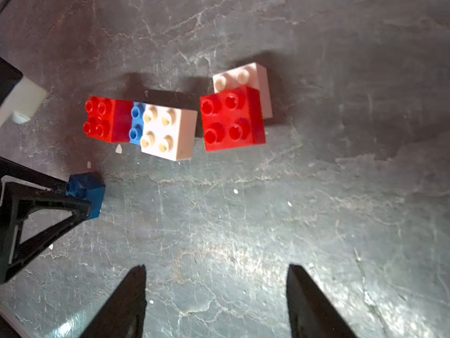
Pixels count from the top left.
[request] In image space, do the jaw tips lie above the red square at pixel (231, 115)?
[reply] No.
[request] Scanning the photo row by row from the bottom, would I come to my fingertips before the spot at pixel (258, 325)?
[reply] No.
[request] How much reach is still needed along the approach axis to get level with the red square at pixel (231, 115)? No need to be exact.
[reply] 3 in more.
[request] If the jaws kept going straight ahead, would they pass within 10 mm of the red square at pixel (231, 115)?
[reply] no
